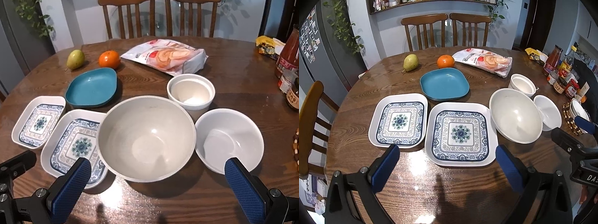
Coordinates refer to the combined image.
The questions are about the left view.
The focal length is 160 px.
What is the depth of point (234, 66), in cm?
42.2
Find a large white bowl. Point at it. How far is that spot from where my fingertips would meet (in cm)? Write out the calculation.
Where the fingertips would meet: pixel (159, 156), depth ≈ 12.9 cm
Large white bowl: pixel (147, 138), depth ≈ 26.8 cm
Ahead = object depth - fingertip depth = 26.8 - 12.9 = 13.9 cm
Right of the fingertips ≈ -2.0 cm
Down from the fingertips ≈ 0.8 cm
Straight-line distance = √(ahead² + right² + down²) = √(13.9² + (-2.0)² + 0.8²) = 14.1 cm
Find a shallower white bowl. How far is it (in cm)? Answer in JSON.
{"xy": [229, 139], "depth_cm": 26.0}
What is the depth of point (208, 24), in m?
1.144
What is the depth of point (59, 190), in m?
0.066
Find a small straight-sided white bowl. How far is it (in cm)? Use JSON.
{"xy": [191, 93], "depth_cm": 30.0}
